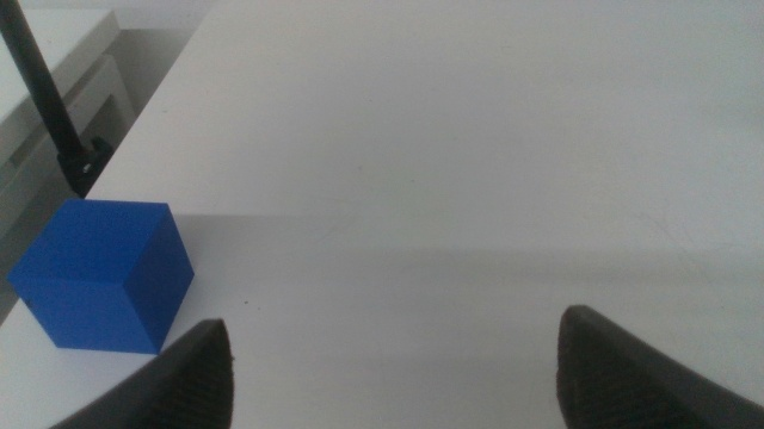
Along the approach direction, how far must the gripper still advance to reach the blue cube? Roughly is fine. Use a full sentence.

In the gripper's forward direction, the gap from the tips to the blue cube measures 4 inches.

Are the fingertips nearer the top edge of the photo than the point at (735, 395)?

Yes.

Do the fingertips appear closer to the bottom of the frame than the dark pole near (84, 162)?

Yes.

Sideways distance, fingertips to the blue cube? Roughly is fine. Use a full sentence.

I need to move sideways to line up with the blue cube, and the move is 4 inches left.

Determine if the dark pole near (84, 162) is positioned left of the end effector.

Yes.

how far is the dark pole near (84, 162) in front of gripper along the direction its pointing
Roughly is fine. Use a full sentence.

The forward offset of the dark pole near (84, 162) from the gripper's fingertips along the approach axis is 12 inches.

